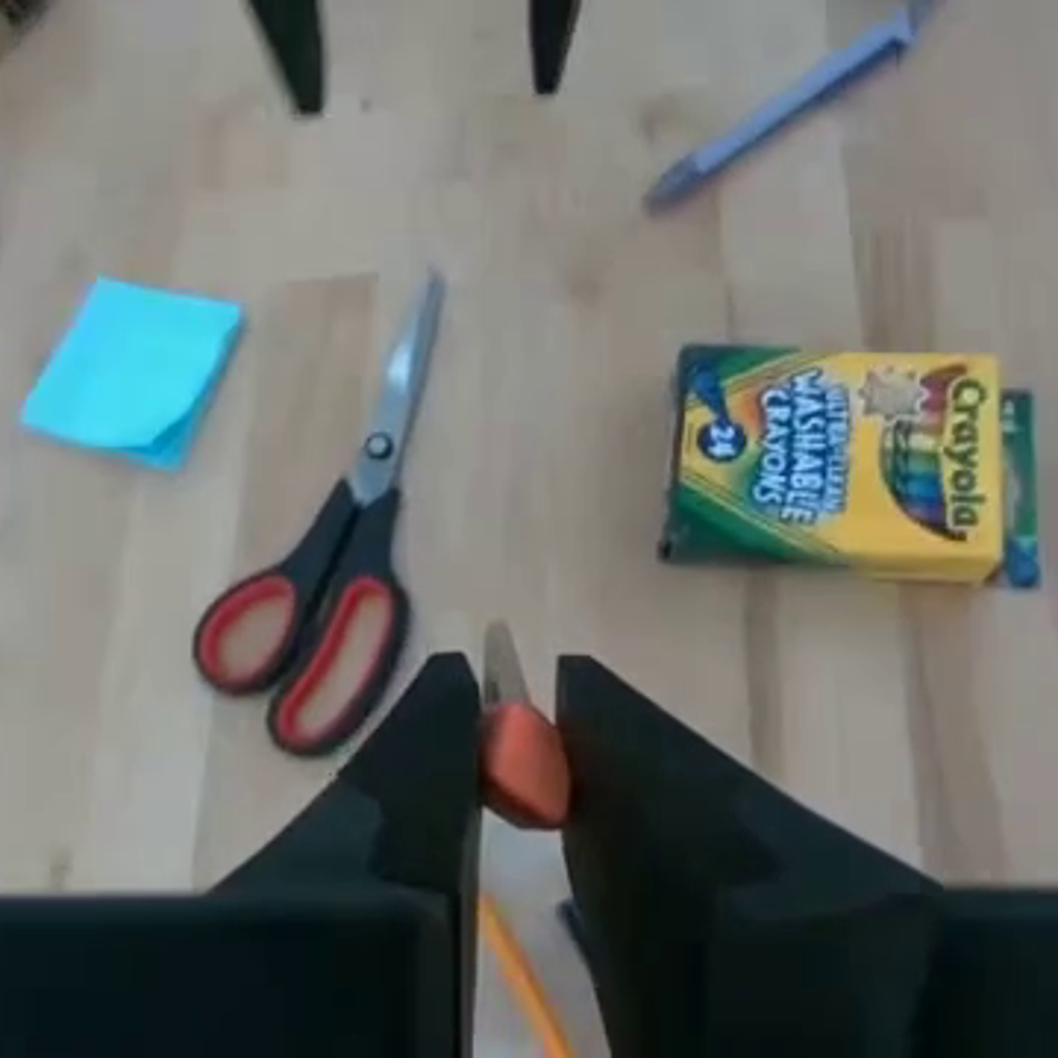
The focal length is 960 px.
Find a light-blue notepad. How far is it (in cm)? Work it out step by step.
Location: (136, 365)
Edge pixels: (99, 447), (163, 292)
Apparent size = √((163 − 99)² + (447 − 292)²) = 168 px
Real size ≈ 7.4 cm
Distance from the camera = focal length × real size ÷ apparent size = 960 × 7.4 ÷ 168 = 42.3 cm
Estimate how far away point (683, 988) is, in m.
0.06
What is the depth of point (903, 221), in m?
0.36
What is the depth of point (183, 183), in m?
0.44
